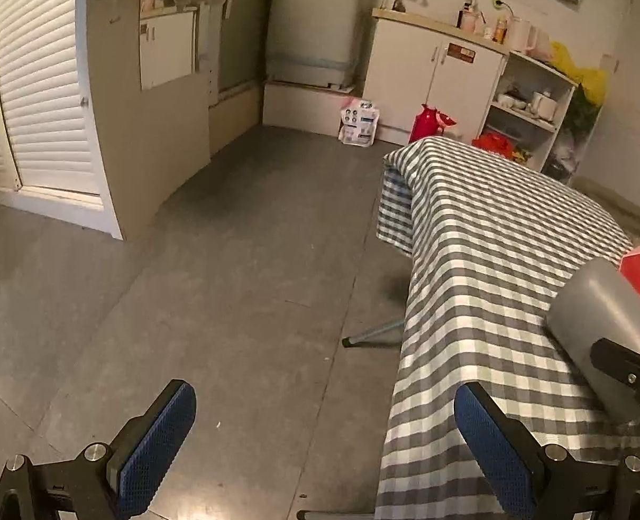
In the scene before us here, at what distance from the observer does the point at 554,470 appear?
0.166 ft

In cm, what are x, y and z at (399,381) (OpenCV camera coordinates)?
(5.8, 8.9, 22.2)

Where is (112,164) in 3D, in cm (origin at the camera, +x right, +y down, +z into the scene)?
(-61.0, -29.8, 79.7)

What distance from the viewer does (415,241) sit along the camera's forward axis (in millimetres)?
322

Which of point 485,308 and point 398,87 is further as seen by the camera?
point 398,87

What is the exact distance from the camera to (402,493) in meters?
0.150

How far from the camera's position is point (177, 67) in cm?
93.3

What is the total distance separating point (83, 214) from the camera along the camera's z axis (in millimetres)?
920

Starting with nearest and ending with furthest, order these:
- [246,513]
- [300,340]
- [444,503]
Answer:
[444,503], [246,513], [300,340]

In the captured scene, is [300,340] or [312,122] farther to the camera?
[312,122]

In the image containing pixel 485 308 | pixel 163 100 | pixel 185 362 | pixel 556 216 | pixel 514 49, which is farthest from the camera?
pixel 514 49

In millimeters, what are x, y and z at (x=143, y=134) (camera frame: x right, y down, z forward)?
(-568, -420, 889)

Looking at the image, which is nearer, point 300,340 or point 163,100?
point 300,340

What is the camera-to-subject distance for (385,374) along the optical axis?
0.711 m

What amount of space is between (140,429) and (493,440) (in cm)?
9.9

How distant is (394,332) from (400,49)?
150.2cm

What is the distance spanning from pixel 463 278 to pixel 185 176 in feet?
4.068

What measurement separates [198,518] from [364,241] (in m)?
0.915

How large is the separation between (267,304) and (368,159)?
105.9 centimetres

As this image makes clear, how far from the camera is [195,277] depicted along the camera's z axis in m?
0.857

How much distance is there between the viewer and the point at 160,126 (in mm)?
959

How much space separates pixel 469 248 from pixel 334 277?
0.687 meters

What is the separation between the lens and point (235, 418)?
1.927 feet
